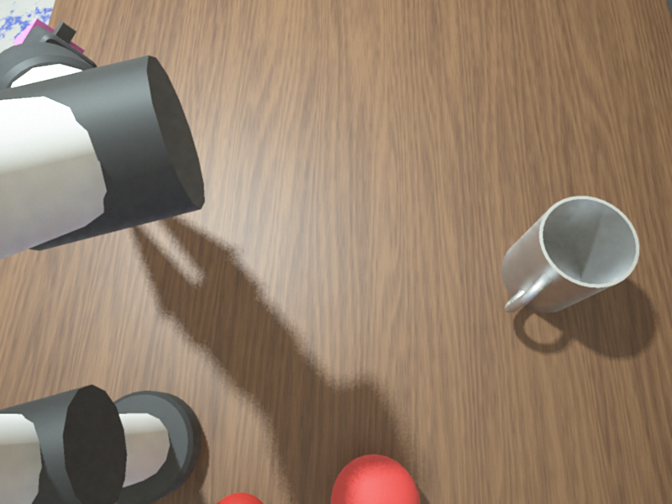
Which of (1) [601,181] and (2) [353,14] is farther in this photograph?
(2) [353,14]

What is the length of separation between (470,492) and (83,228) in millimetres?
429

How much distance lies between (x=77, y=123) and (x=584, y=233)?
474 mm

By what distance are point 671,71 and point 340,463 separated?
645 millimetres

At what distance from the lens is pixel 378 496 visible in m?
0.399

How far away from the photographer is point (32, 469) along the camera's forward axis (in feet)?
0.843

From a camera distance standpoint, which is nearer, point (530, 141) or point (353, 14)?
point (530, 141)

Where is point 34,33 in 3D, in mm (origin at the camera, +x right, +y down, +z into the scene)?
(-206, -149, 319)

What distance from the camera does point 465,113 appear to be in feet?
1.985

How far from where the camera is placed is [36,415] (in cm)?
28.1

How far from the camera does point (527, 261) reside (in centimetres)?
46.1

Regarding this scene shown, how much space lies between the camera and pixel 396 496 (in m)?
0.401

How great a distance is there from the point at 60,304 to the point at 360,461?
0.379 m

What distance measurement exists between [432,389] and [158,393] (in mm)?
282

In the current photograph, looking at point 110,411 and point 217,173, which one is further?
point 217,173

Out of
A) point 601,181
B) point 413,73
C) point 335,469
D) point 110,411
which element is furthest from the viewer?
point 413,73

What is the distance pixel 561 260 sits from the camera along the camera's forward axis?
53.4cm

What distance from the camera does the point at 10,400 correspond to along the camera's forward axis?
0.504 metres

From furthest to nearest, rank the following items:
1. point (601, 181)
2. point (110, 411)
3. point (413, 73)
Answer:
point (413, 73) → point (601, 181) → point (110, 411)

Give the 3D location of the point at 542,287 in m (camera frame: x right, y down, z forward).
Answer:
(0.189, 0.033, 0.430)

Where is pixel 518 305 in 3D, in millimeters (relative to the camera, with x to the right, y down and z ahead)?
(173, 51, 444)

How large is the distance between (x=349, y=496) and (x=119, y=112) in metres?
0.354

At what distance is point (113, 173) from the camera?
8.30 inches
